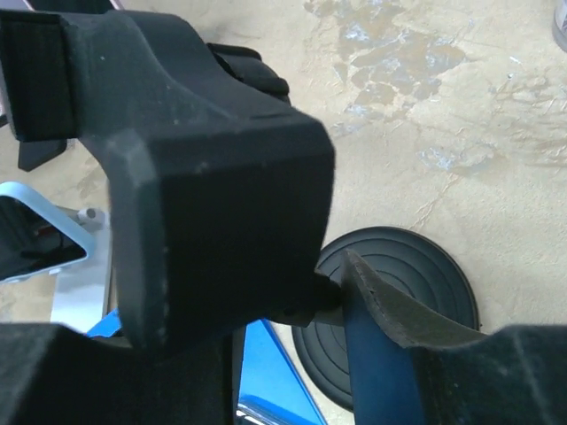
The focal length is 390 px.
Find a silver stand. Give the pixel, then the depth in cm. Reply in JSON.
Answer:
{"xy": [80, 292], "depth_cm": 35.0}

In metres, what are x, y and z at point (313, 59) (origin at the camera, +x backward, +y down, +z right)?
(-0.322, -0.127, 0.025)

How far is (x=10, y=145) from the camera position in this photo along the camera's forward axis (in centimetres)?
49.4

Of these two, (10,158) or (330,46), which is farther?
(10,158)

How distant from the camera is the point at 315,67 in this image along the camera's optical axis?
12.52 inches

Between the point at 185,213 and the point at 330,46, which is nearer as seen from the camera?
the point at 185,213

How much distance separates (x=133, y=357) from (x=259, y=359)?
0.744 ft

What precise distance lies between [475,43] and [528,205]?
0.122 meters

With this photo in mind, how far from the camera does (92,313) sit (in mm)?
335

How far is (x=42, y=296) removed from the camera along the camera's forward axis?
382 millimetres

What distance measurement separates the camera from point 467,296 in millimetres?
207

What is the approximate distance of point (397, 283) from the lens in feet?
0.734

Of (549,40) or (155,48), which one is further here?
(549,40)

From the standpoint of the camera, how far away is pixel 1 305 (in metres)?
0.404

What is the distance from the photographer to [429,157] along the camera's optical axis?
25.3 cm

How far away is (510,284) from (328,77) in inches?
7.94

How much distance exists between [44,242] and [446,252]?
27.6 centimetres

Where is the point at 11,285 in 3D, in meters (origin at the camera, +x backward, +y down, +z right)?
(-0.408, 0.076, -0.284)
